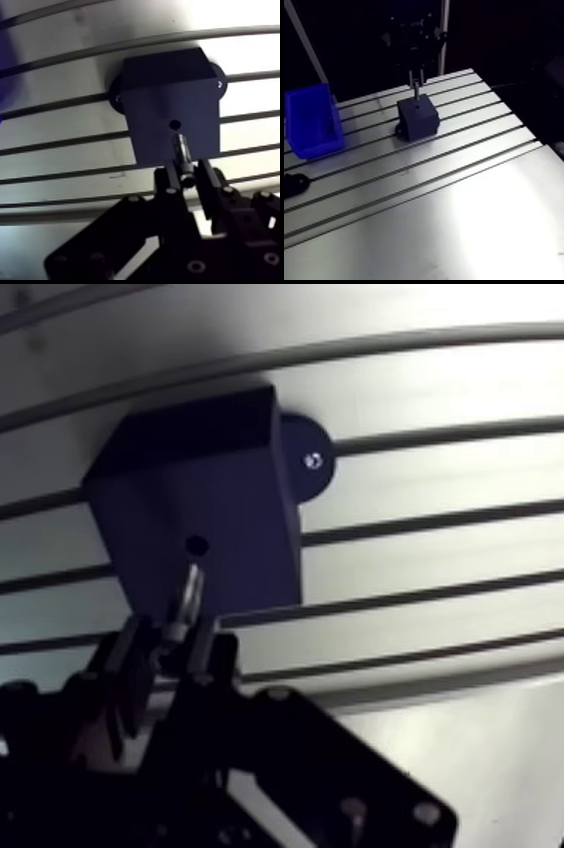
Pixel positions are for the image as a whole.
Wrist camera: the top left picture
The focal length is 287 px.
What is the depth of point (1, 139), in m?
0.33
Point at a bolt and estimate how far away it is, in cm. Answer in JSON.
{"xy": [181, 149], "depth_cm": 18.9}
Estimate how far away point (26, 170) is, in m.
0.35
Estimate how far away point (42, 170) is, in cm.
35.4
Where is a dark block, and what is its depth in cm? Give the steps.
Position in the image: (168, 97)
Edges: (123, 114), (220, 99)
Span in the image = √((220 − 123)² + (114 − 99)²) = 98 px
Real span ≈ 7.6 cm
Distance from the camera = focal length × real span / span in the image = 287 × 7.6 / 98 = 22.3 cm
